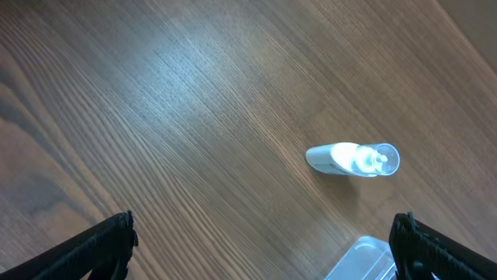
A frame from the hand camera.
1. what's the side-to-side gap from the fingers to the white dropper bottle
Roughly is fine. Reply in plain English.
3 inches right to line up with the white dropper bottle.
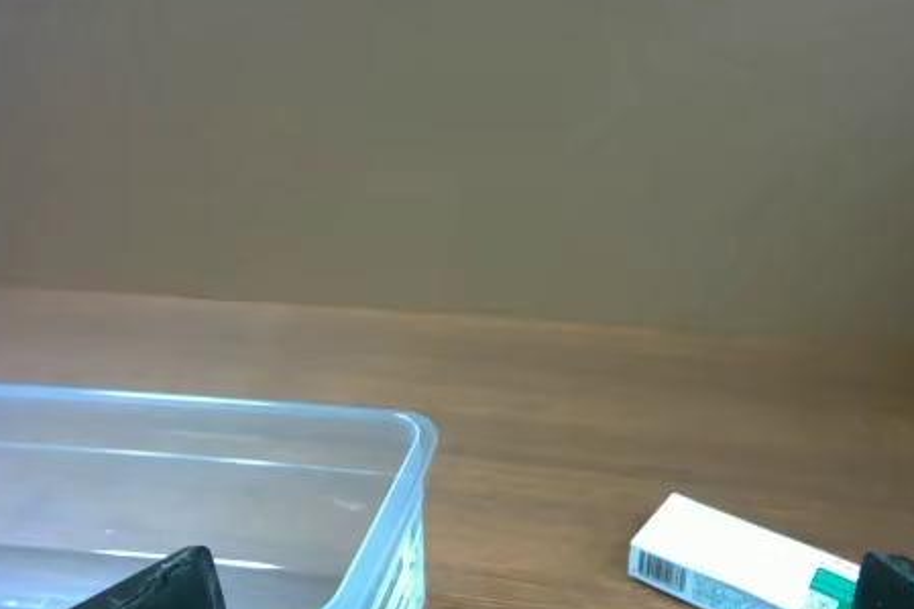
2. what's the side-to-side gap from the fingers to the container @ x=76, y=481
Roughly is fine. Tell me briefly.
10 inches left to line up with the container.
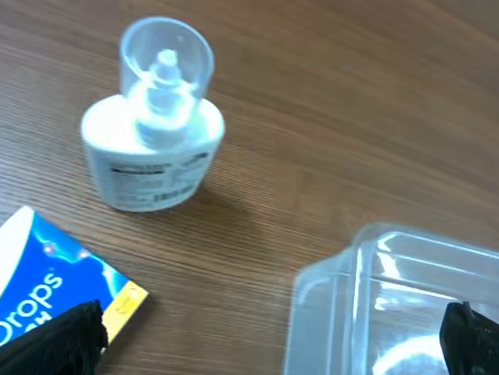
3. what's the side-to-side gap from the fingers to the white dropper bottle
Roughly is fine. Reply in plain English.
2 inches left to line up with the white dropper bottle.
